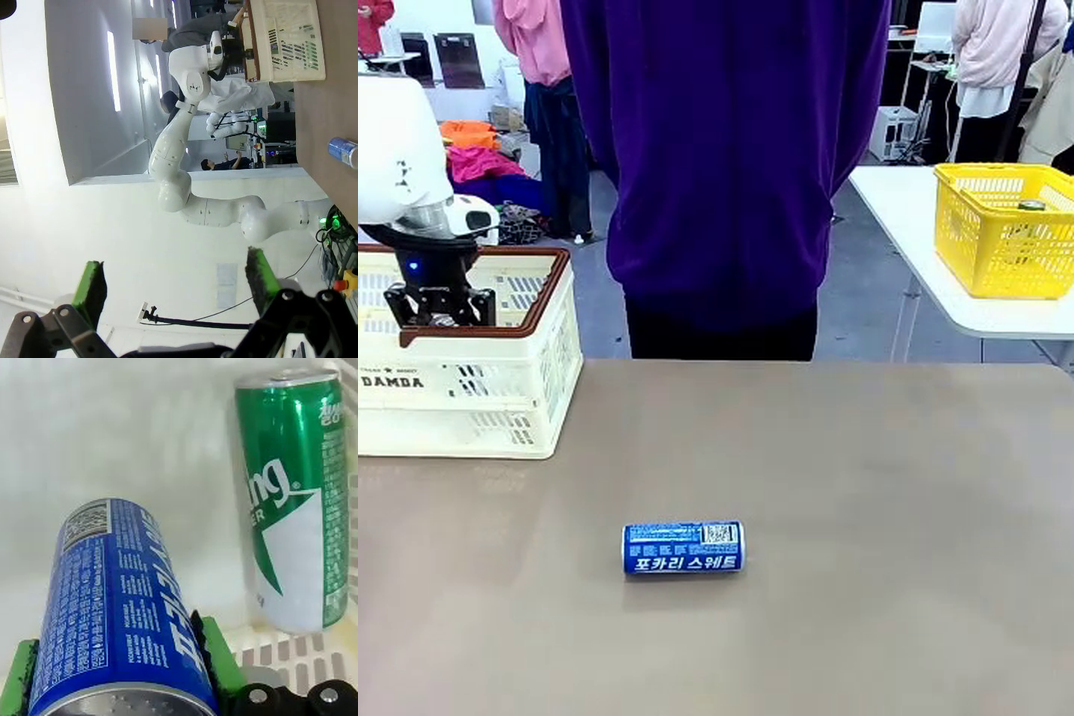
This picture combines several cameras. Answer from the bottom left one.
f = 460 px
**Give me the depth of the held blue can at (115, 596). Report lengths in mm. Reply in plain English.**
The held blue can at (115, 596) appears at a camera distance of 134 millimeters.

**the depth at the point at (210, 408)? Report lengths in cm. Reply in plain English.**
The point at (210, 408) has a depth from the camera of 23.4 centimeters.

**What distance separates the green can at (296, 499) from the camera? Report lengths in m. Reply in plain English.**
Seen from the camera, the green can at (296, 499) lies at a depth of 0.210 meters.

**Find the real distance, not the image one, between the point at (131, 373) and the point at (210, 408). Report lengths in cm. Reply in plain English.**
The real-world distance between the point at (131, 373) and the point at (210, 408) is approximately 4.4 centimeters.

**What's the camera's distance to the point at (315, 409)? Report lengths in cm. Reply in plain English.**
Looking through the camera, the point at (315, 409) is about 19.5 centimeters away.

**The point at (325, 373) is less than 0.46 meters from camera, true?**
Yes.

